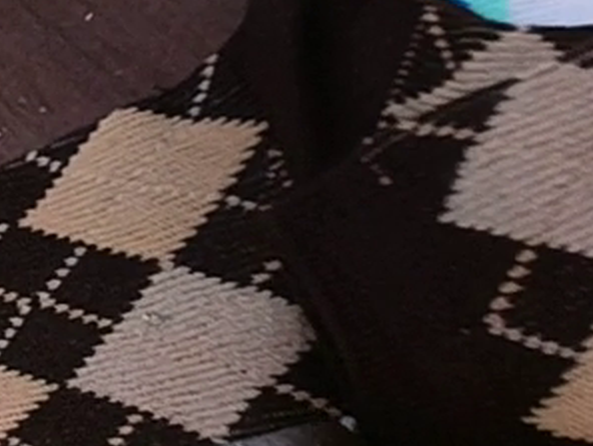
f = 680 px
* **distance the surface at [58, 271] to the surface at [132, 77]:** 5 centimeters.
* **distance the surface at [332, 9] to the surface at [498, 357]:** 8 centimeters.
* **distance the surface at [586, 211] to the surface at [26, 247]:** 11 centimeters.
* **measured depth of the surface at [26, 247]:** 14 centimeters.
* **camera range to the surface at [354, 179]:** 12 centimeters.
